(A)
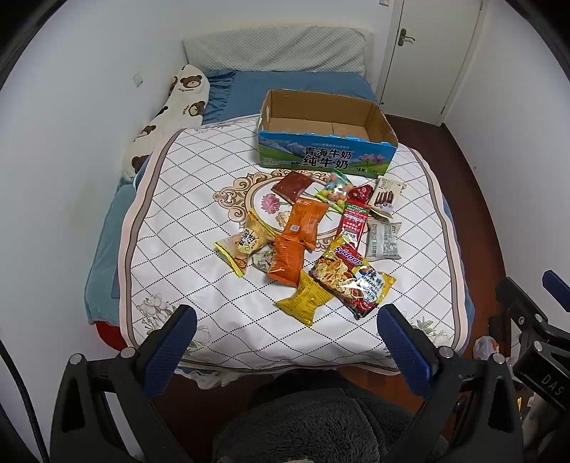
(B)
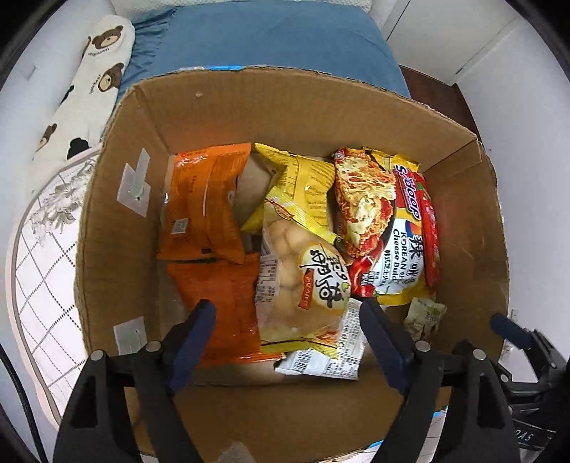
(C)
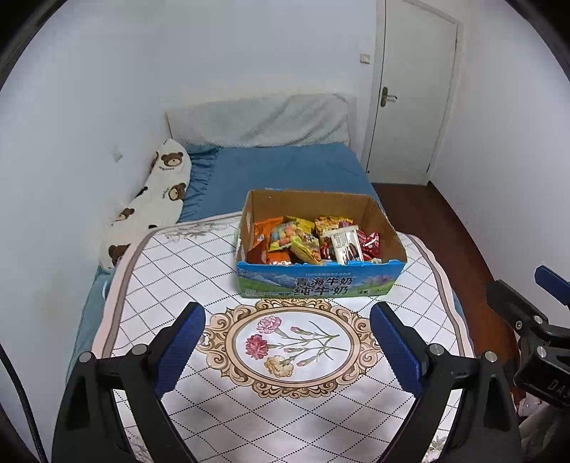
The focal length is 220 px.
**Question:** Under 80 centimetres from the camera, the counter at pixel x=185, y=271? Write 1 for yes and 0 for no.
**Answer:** 1

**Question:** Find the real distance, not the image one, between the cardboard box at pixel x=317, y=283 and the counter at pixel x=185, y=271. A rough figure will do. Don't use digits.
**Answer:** Twenty-eight centimetres.

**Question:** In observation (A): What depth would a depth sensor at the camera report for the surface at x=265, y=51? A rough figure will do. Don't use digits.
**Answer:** One hundred twenty-two centimetres.

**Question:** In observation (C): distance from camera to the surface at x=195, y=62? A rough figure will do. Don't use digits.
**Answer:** One hundred ten centimetres.

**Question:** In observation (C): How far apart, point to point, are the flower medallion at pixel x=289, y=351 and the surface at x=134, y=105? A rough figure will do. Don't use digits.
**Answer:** One hundred fifty-three centimetres.

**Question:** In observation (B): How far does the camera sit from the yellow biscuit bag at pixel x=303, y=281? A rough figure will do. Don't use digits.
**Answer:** Thirteen centimetres.

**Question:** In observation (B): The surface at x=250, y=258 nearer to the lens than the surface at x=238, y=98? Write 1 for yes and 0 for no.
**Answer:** 0

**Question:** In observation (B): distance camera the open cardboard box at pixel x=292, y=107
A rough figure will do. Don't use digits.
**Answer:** Fourteen centimetres.

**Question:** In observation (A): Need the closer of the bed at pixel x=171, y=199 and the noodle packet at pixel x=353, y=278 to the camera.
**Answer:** The noodle packet.

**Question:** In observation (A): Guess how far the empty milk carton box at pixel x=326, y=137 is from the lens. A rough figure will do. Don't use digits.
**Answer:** Thirty-seven centimetres.

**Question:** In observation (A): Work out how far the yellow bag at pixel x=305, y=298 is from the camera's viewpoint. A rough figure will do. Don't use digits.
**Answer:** Thirty-two centimetres.

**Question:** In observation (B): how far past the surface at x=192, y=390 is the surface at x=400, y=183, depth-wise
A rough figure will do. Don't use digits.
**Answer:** Four centimetres.

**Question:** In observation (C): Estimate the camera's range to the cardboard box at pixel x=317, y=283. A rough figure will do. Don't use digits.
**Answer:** Thirty-nine centimetres.

